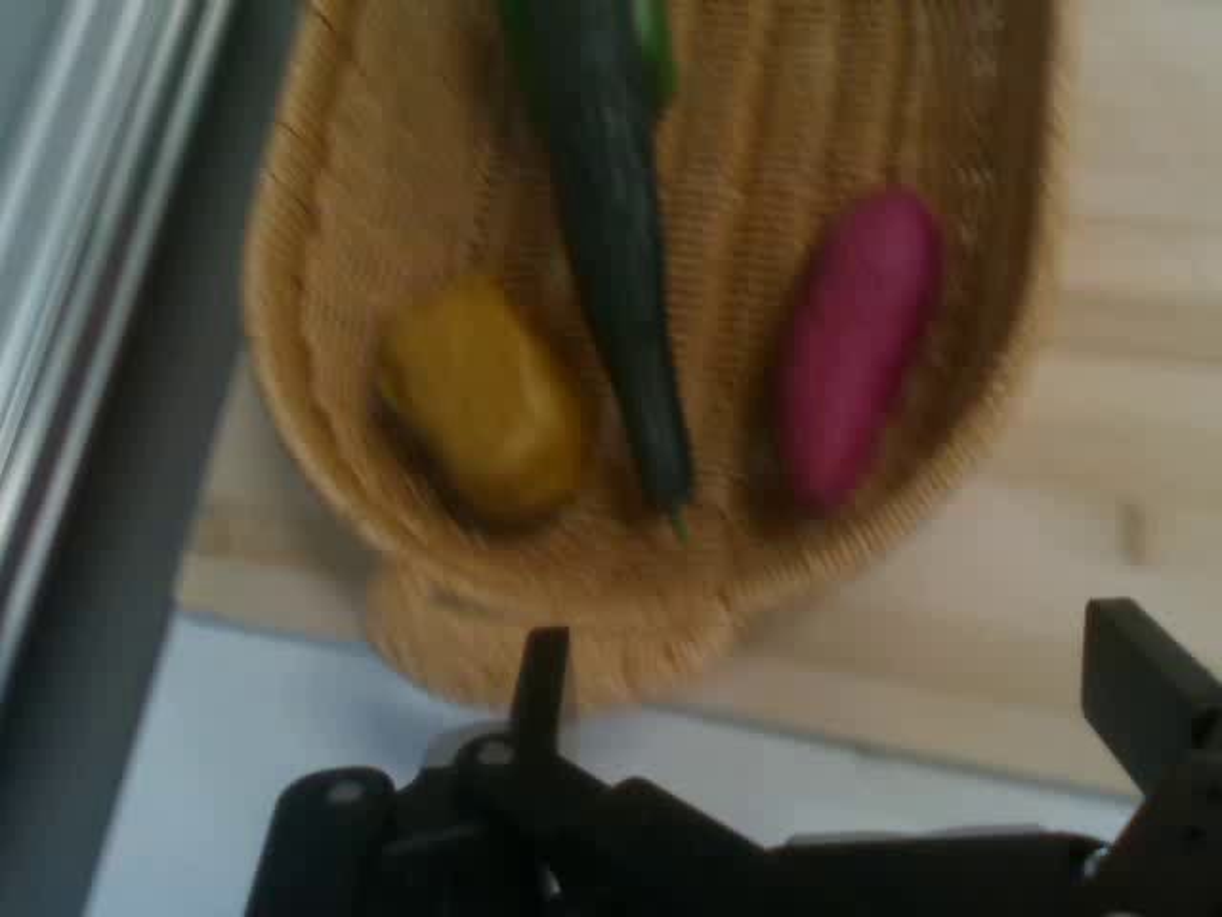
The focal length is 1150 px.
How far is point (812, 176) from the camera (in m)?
0.43
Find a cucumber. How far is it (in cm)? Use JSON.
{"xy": [611, 230], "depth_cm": 36.1}
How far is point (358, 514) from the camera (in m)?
0.36
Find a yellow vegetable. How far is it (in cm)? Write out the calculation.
Location: (482, 400)
Edge pixels: (412, 306), (566, 504)
Span in pixels = √((566 − 412)² + (504 − 306)²) = 251 px
Physical span ≈ 8.4 cm
Depth = focal length × physical span ÷ span in pixels = 1150 × 8.4 ÷ 251 = 38.5 cm
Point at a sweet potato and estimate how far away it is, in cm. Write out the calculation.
Location: (858, 344)
Edge pixels: (793, 488), (910, 196)
Span in pixels = √((910 − 793)² + (488 − 196)²) = 315 px
Physical span ≈ 10.5 cm
Depth = focal length × physical span ÷ span in pixels = 1150 × 10.5 ÷ 315 = 38.3 cm
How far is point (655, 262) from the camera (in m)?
0.37
